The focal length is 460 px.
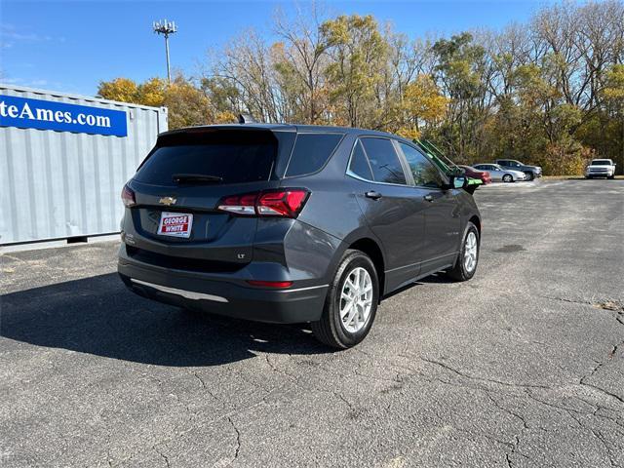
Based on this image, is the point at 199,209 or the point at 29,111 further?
the point at 29,111

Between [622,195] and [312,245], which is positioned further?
[622,195]

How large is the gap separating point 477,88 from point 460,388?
51181mm

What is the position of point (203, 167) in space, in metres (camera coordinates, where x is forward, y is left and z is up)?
(3.37, 0.80, 0.49)

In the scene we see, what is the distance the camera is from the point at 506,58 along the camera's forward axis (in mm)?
47250

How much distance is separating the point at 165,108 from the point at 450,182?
296 inches

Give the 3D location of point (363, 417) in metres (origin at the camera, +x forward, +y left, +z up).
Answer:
(2.72, -0.30, -1.09)

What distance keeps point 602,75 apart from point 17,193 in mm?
50168

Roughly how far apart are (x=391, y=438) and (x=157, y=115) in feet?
31.0

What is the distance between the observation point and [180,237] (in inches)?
130

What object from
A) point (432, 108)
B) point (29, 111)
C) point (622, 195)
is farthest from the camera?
point (432, 108)

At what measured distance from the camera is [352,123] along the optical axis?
3036 centimetres

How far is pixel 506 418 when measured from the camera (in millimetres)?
2711

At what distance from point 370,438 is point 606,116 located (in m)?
52.1

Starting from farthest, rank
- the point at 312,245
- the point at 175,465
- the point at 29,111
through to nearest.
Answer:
the point at 29,111, the point at 312,245, the point at 175,465

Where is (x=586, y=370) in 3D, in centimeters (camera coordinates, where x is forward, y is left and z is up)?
(336, -201, -100)

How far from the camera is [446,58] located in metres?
47.3

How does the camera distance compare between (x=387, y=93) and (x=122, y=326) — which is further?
(x=387, y=93)

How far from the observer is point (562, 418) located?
271 centimetres

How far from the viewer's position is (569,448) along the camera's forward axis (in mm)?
2424

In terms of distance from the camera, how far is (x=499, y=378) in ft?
10.5

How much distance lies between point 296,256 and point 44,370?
2.02 meters

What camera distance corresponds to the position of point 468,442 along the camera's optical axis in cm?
248
